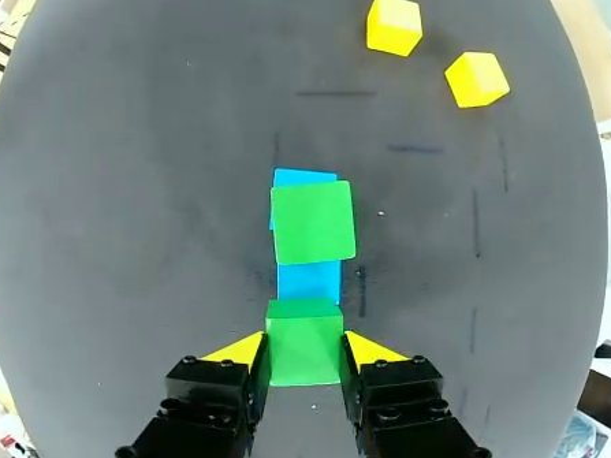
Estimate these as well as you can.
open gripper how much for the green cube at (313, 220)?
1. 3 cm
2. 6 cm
1. 3 cm
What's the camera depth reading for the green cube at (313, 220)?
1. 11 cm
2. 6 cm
1. 11 cm
